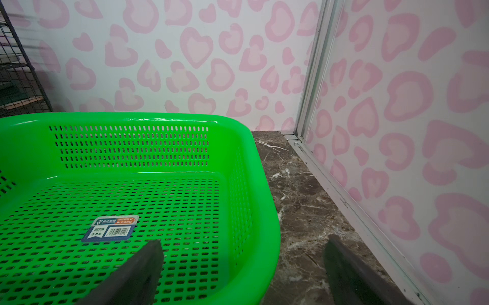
Along the line the hand is pointing, how far ahead of the fingertips does the small label @ [111, 228] lie (centimeters)? Reply in plain English.
Answer: Approx. 9.2 centimetres.
Test item: indicate whether the small label @ [111, 228] is located left or right of the gripper. Reply in plain English.
Answer: The small label @ [111, 228]? left.
